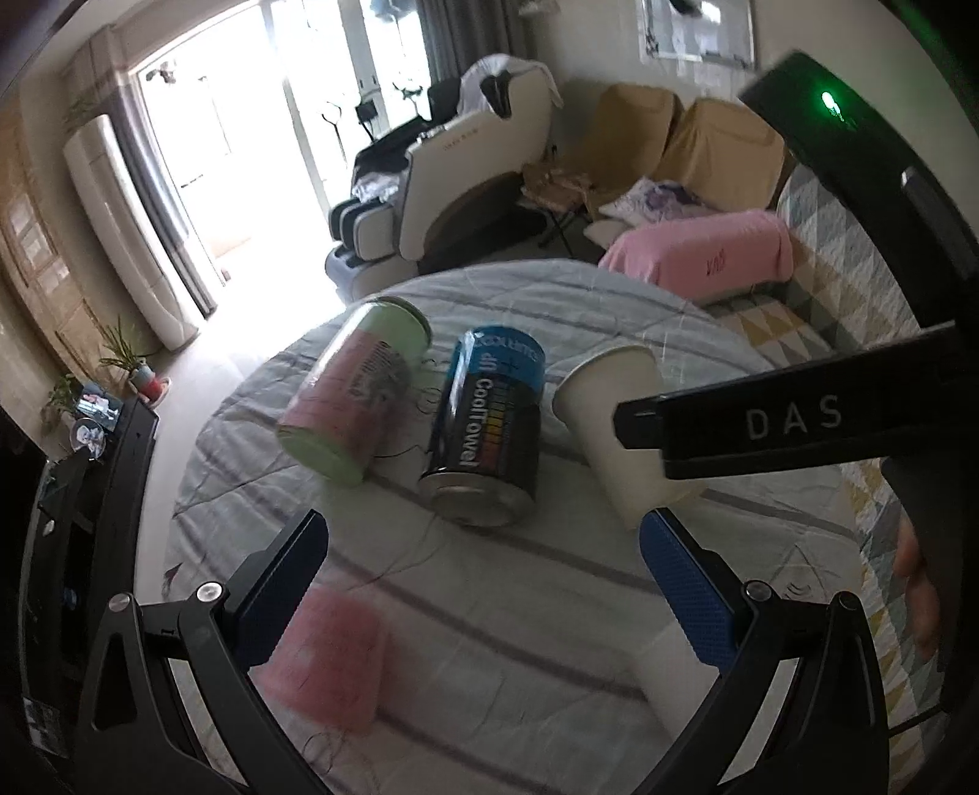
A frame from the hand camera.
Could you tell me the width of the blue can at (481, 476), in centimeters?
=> 5.7 cm.
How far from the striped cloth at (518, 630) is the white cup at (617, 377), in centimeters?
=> 14.5 cm.
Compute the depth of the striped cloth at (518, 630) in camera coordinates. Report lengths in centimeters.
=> 17.1 cm.
